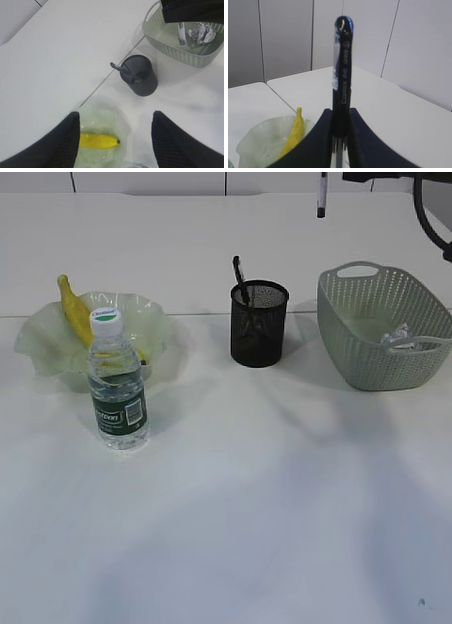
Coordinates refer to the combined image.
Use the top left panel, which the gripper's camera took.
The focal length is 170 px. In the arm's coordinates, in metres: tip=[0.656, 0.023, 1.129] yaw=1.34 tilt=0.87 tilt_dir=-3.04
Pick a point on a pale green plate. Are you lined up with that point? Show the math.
Pale green plate: at (105, 116)
Spot straight below the gripper: (166, 150)
Offset right in the picture ≈ -0.150 m
Offset up in the picture ≈ 0.089 m
Picture right, in the arm's axes = (cos(yaw), sin(yaw)) = (cos(1.34), sin(1.34)) = (0.229, 0.973)
Picture up, in the arm's axes = (-sin(yaw), cos(yaw)) = (-0.973, 0.229)
Move = offset right · picture right + offset up · picture up = -0.150 · (0.229, 0.973) + 0.089 · (-0.973, 0.229) = (-0.121, -0.126) m
Target = tip + move = (0.656, 0.023) + (-0.121, -0.126) = (0.535, -0.103) m
Distance to move = √((-0.121)² + (-0.126)²) = 0.175 m
Lined up (within 0.02 m)? 0.175 ≥ 0.02, so no
